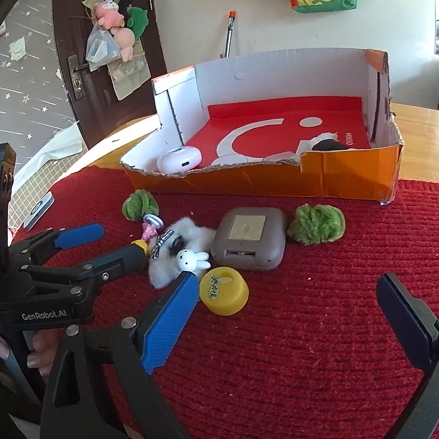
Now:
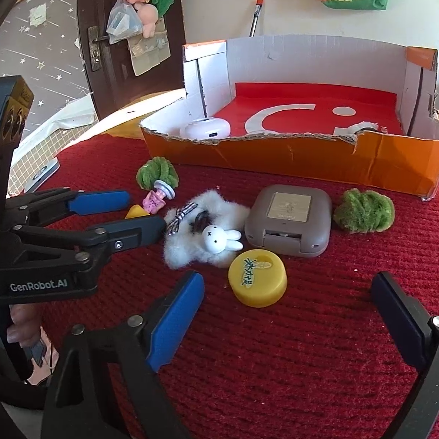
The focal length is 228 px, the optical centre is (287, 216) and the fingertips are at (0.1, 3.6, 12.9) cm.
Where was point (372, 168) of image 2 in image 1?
[324, 182]
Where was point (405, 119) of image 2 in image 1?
[370, 122]
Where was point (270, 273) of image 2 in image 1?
[232, 286]
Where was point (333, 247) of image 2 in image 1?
[289, 259]
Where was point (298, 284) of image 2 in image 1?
[258, 294]
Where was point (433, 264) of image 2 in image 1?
[388, 266]
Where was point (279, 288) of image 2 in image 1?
[238, 299]
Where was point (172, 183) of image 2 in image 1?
[153, 212]
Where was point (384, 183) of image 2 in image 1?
[341, 193]
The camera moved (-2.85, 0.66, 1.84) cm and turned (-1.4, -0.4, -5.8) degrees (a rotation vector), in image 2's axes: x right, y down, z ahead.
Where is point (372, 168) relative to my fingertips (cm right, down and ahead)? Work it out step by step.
Match in image 1: (324, 182)
Lens distortion: too large to triangulate
Depth by eye: about 14.9 cm
Right of the camera: about 6.0 cm
Down from the camera: about -3.4 cm
From the fingertips = (right, down, depth) - fingertips = (6.0, -3.4, 14.9) - (0.1, 3.6, 12.9) = (5.9, -7.0, 2.0) cm
Is that point where the fingertips would close? no
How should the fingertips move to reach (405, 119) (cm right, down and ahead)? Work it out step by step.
Match in image 1: (370, 122)
Lens distortion: too large to triangulate
Depth by eye: about 24.4 cm
Right of the camera: about 15.1 cm
Down from the camera: about -12.4 cm
From the fingertips = (right, down, depth) - fingertips = (15.1, -12.4, 24.4) - (0.1, 3.6, 12.9) = (15.0, -16.0, 11.5) cm
Is that point where the fingertips would close? no
